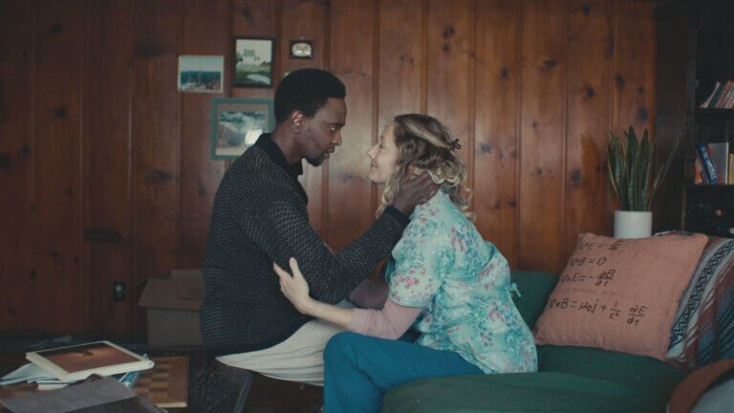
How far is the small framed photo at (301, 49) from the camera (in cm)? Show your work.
Endpoints: (289, 49), (313, 49)
Real span ≈ 15.3 cm
Apparent span = 313 - 289 = 24 px
Focal length ≈ 510 px
Depth = focal length · real span / apparent span = 510 · 15.3 / 24 = 325.1 cm
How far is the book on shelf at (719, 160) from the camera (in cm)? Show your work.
Endpoints: (718, 142), (725, 184)
Real span ≈ 25.8 cm
Apparent span = √((725 - 718)² + (184 - 142)²) = 43 px
Depth = focal length · real span / apparent span = 510 · 25.8 / 43 = 306.0 cm
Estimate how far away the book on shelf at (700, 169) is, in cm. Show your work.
Endpoints: (698, 155), (700, 184)
Real span ≈ 17.6 cm
Apparent span = √((700 - 698)² + (184 - 155)²) = 29 px
Depth = focal length · real span / apparent span = 510 · 17.6 / 29 = 309.5 cm
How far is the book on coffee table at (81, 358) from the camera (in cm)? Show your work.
Endpoints: (25, 354), (153, 366)
Real span ≈ 33.9 cm
Apparent span = √((153 - 25)² + (366 - 354)²) = 129 px
Depth = focal length · real span / apparent span = 510 · 33.9 / 129 = 134.0 cm
